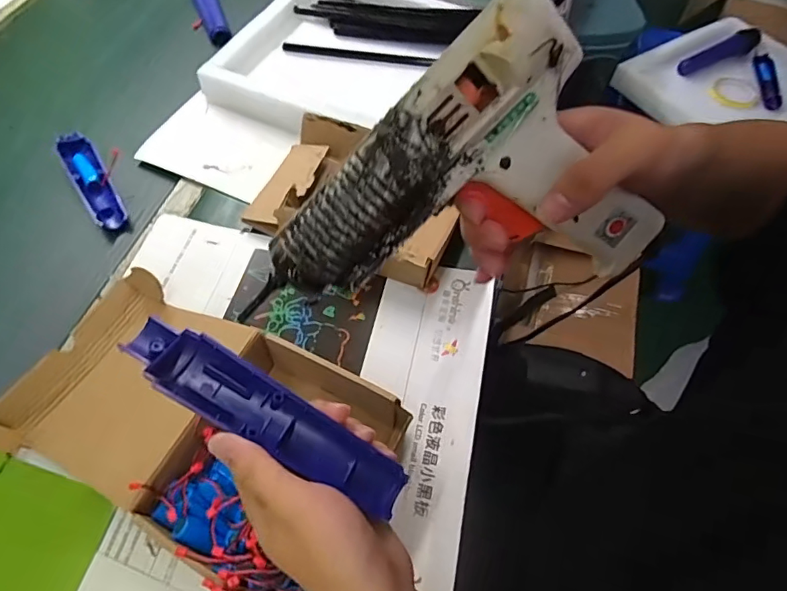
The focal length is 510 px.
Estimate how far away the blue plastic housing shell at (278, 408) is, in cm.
28.4
